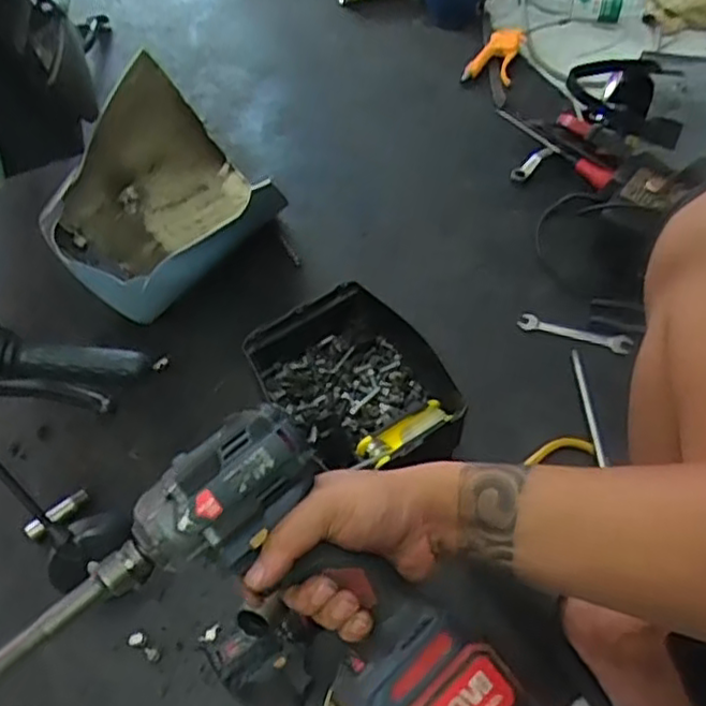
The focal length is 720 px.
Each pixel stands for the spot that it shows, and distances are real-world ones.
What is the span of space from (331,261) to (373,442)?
0.421 m

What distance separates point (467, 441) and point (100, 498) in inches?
18.38

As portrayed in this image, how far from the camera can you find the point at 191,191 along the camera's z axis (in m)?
1.084

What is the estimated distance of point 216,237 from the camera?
0.914 metres

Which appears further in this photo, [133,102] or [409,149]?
[409,149]

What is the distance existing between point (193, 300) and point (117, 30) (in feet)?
2.435

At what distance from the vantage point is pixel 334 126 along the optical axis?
1309 mm

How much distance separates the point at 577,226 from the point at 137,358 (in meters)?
0.630

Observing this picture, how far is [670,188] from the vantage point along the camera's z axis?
3.089 ft

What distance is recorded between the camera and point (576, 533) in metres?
0.422

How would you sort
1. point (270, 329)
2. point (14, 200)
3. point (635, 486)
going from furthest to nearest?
point (14, 200)
point (270, 329)
point (635, 486)

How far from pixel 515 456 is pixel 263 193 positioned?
1.520 ft

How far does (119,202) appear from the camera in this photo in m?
1.016

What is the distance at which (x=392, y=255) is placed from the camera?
1.088 metres

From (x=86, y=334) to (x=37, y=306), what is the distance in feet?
0.252

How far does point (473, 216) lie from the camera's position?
1230mm

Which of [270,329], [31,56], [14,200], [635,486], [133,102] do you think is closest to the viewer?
[635,486]

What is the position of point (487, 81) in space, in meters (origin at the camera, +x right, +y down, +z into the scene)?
(0.232, -0.468, 1.234)

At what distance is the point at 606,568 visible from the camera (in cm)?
41.6

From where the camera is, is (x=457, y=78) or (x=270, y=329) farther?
(x=457, y=78)

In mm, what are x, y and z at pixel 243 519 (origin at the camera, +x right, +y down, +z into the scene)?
(-66, 100, 430)

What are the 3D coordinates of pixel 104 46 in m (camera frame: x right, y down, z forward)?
(-0.472, -0.582, 1.362)
